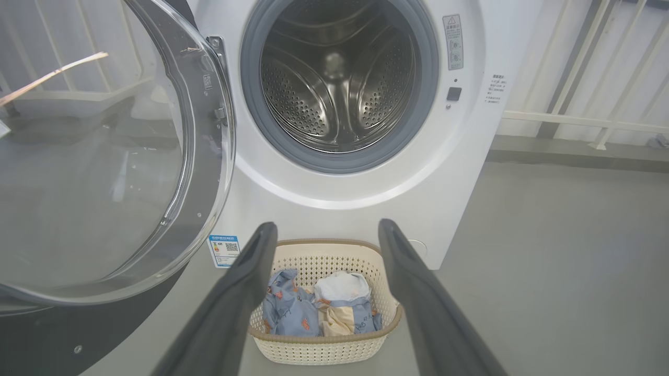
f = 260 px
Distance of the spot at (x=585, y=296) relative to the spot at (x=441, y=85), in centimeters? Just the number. 67.5
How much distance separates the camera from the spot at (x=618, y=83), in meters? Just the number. 1.169
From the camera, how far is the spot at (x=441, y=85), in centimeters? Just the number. 44.1
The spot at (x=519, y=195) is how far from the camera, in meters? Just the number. 1.033
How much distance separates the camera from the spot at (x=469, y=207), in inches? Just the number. 36.9
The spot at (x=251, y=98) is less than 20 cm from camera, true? no
